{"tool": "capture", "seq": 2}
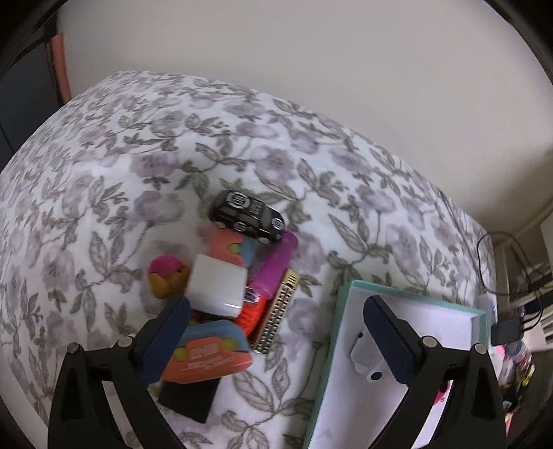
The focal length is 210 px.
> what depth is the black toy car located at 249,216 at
18.2 centimetres
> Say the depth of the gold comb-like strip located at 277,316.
17.2 centimetres
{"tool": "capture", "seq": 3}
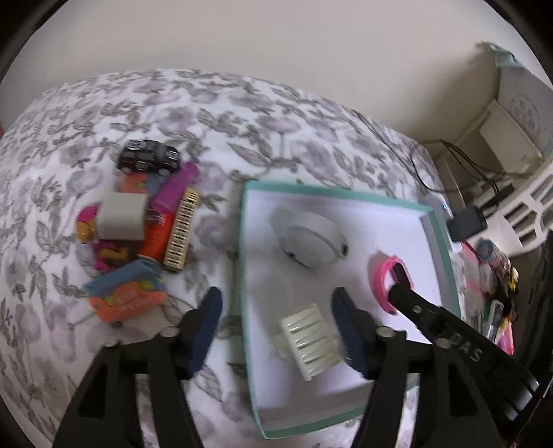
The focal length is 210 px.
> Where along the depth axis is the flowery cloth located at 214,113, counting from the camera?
27.3 centimetres
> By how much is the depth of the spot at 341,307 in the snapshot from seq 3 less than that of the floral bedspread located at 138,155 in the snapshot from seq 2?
14.0 centimetres
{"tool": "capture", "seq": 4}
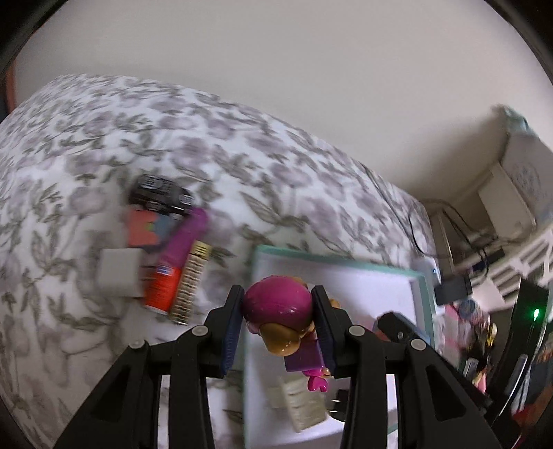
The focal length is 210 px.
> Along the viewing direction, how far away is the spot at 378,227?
34.8 centimetres
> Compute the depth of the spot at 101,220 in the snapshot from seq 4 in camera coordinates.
17.9 centimetres
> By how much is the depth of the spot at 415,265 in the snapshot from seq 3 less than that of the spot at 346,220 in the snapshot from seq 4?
6.8 centimetres
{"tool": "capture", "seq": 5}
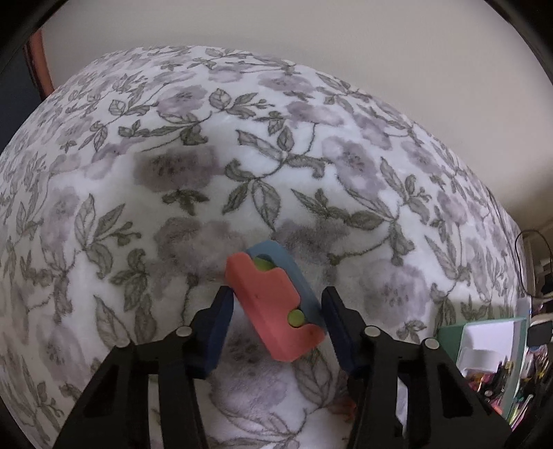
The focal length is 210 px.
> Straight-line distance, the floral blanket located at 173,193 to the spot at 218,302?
9.6 centimetres
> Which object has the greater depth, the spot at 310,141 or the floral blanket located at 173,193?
the spot at 310,141
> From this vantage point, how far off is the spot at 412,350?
6.5 centimetres
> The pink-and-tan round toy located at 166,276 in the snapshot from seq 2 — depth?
15.3 centimetres
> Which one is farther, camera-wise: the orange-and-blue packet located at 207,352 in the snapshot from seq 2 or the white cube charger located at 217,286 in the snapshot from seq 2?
the white cube charger
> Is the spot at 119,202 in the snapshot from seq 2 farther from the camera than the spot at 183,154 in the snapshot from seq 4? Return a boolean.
false
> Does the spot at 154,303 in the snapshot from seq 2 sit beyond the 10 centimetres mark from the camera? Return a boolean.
true
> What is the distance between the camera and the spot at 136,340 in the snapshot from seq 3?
14.1 centimetres
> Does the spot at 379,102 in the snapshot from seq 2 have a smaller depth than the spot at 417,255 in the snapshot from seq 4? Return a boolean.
true
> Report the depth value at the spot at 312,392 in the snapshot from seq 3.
15.8 centimetres
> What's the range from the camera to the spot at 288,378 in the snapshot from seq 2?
16.3 centimetres
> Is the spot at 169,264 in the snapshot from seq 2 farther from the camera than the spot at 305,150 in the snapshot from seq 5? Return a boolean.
false
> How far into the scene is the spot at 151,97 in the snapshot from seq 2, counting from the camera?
32.2 centimetres
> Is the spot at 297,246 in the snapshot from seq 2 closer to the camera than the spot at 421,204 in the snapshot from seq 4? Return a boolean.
true
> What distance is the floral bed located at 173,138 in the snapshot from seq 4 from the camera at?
26.9 centimetres
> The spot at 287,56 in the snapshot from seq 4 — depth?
29.1 centimetres
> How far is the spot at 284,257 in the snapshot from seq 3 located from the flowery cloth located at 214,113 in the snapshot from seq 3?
23.9 centimetres
